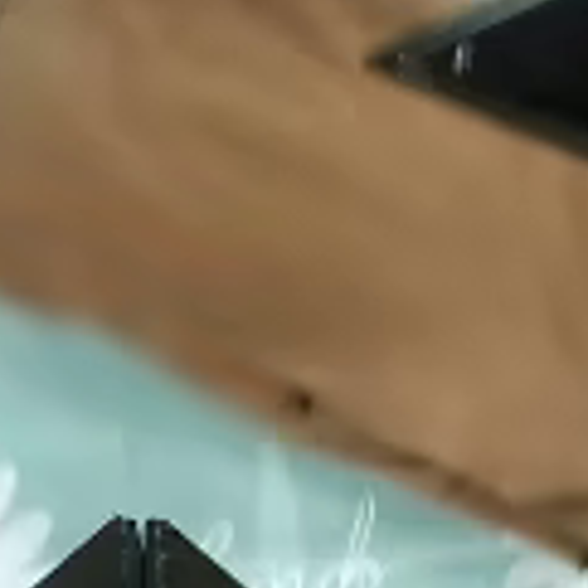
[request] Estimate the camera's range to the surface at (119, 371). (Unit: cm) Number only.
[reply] 37.0
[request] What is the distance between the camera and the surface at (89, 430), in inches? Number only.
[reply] 14.2
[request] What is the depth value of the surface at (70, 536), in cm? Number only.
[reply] 35.6
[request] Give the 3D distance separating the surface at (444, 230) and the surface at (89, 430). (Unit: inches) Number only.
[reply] 6.6
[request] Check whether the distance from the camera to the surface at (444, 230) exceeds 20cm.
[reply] Yep
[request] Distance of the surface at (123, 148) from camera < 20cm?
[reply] Nope
